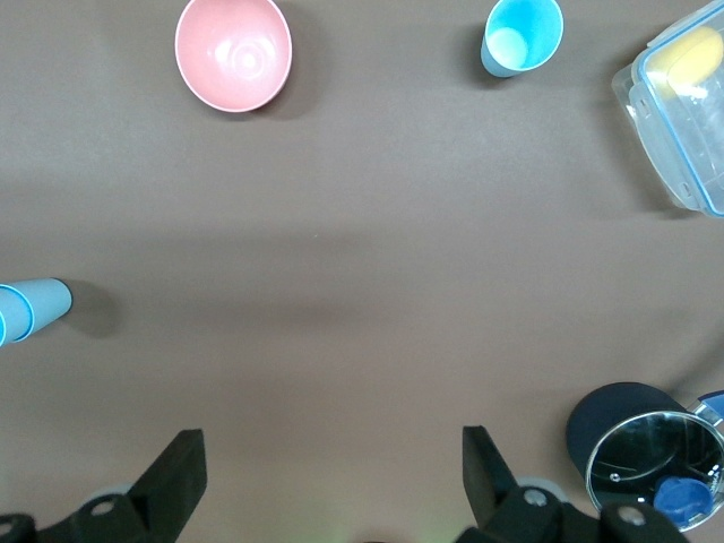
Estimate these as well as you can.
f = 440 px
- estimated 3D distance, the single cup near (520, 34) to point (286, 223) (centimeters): 36
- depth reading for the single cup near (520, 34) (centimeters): 50
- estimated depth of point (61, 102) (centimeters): 56
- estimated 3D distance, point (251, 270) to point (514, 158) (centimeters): 37
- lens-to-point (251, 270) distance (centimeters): 59
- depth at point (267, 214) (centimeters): 58
